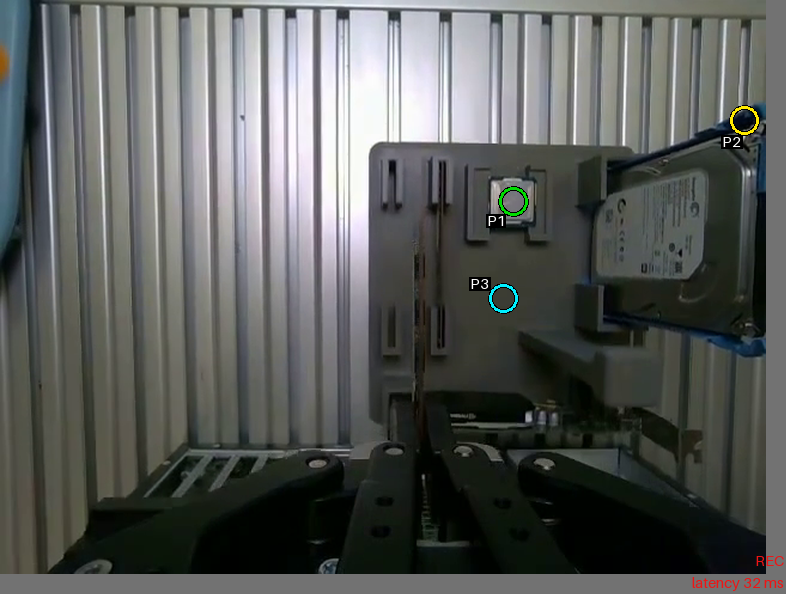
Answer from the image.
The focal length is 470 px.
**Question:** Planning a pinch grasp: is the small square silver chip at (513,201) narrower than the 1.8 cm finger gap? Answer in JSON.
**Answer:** {"estimate": false}

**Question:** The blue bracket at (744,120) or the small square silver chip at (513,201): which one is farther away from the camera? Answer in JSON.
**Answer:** {"estimate": "small square silver chip"}

